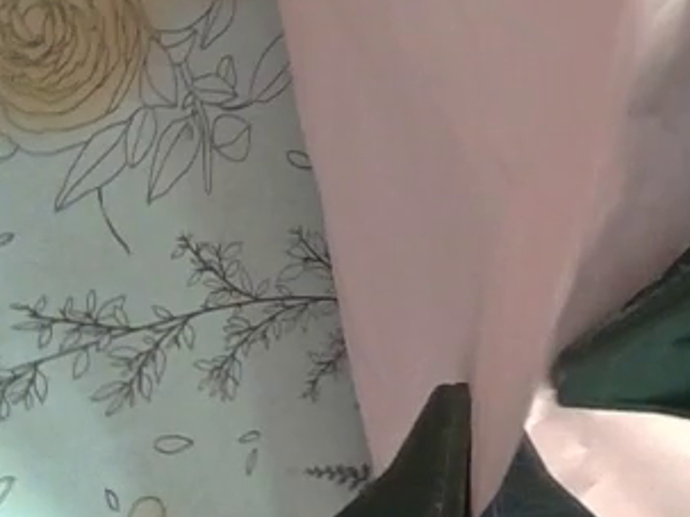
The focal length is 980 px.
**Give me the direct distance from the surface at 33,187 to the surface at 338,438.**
0.090 metres

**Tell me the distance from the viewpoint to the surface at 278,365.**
0.212 metres

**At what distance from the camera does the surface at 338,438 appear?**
0.226 metres

